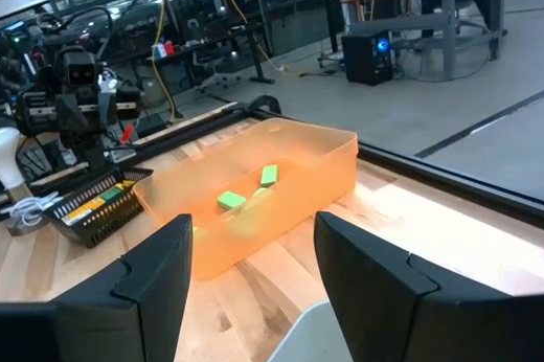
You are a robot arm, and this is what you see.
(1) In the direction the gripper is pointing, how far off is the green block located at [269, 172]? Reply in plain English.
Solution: The green block located at [269, 172] lies ahead of the gripper tips, along the gripper axis, by 387 mm.
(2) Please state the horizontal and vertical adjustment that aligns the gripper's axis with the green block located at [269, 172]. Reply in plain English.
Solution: The alignment correction needed for the green block located at [269, 172] in the gripper's frame is 52 mm to the right and 121 mm down.
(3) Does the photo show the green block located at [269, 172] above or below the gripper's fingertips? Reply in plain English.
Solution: The green block located at [269, 172] appears above the gripper's fingertips in the photo.
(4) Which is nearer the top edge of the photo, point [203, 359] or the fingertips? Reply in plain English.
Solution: The fingertips are closer to the top edge than point [203, 359].
